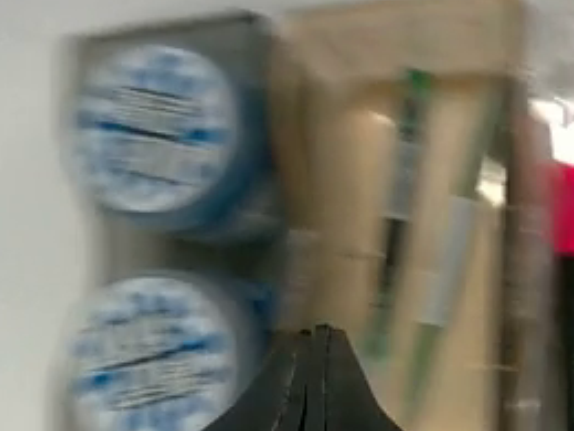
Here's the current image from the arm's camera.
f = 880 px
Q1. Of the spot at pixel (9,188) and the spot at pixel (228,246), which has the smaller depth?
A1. the spot at pixel (228,246)

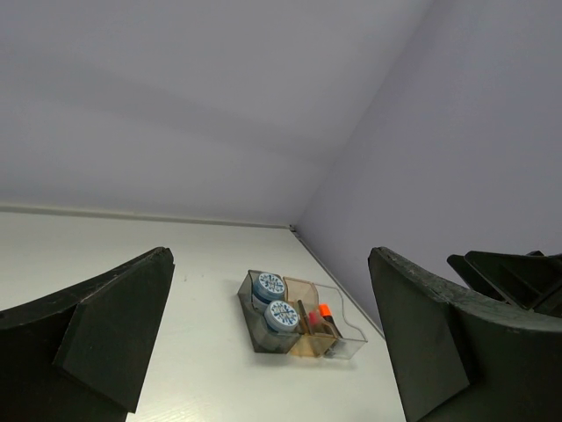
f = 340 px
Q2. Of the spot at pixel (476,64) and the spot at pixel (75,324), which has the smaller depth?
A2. the spot at pixel (75,324)

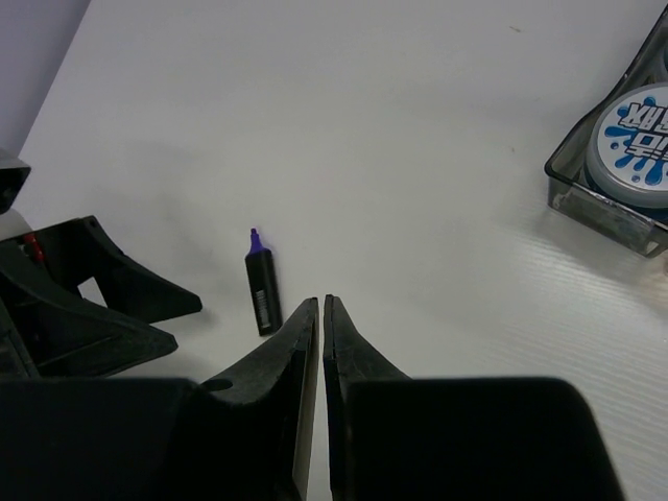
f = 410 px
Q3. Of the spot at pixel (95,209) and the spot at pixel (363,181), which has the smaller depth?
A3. the spot at pixel (363,181)

